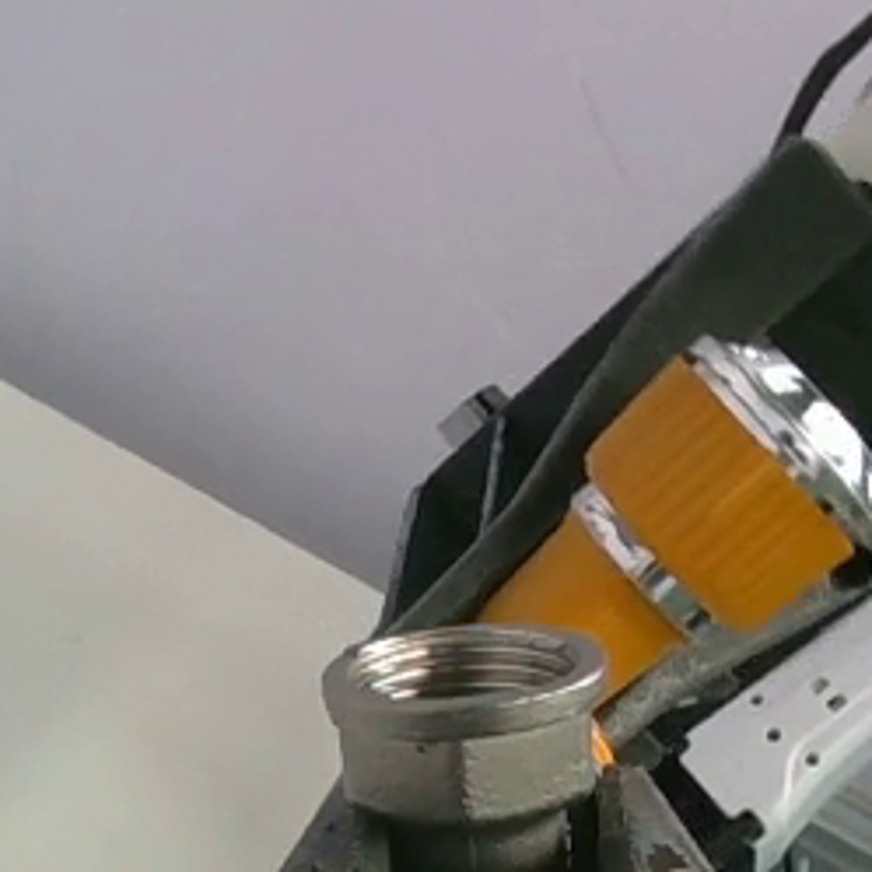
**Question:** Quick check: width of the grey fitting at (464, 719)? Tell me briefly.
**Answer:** To fit around the grey fitting at (464, 719), the fingers should spread 2.2 centimeters.

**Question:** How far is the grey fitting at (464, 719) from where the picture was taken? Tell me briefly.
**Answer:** Looking through the camera, the grey fitting at (464, 719) is about 11.5 centimeters away.

